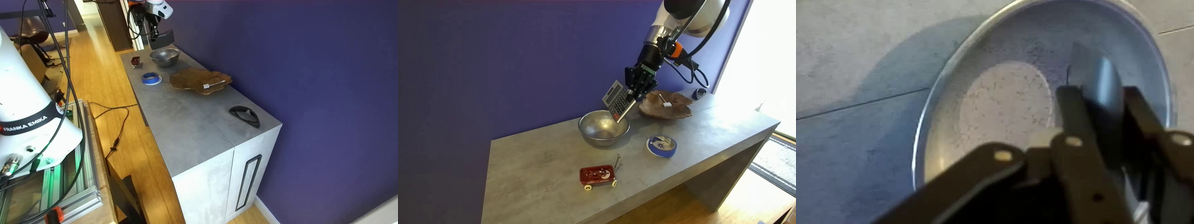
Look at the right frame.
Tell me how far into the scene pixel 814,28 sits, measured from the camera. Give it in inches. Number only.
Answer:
11.9
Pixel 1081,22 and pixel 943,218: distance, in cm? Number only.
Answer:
28.3
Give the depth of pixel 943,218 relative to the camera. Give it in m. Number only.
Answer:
0.101
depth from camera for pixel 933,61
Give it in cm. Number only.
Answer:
34.5
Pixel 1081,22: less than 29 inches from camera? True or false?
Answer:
true
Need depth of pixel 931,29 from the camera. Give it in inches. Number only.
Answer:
13.3
